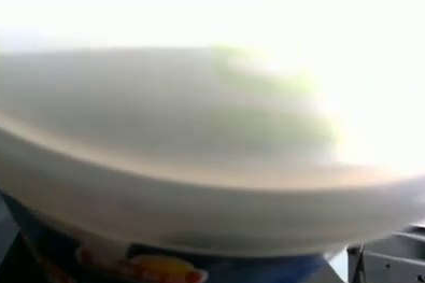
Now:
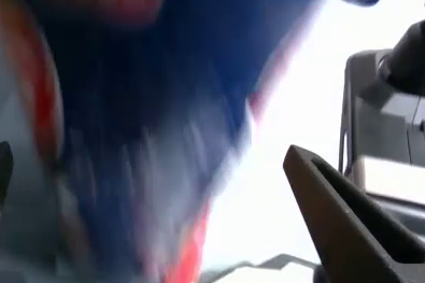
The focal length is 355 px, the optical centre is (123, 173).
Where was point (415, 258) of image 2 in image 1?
on the gripper
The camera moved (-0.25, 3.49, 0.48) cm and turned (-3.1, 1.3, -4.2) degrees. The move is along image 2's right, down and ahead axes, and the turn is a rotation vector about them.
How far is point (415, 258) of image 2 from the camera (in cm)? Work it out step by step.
In image 1: it moves with the camera, so can't triangulate
Depth by eye: about 8.3 cm
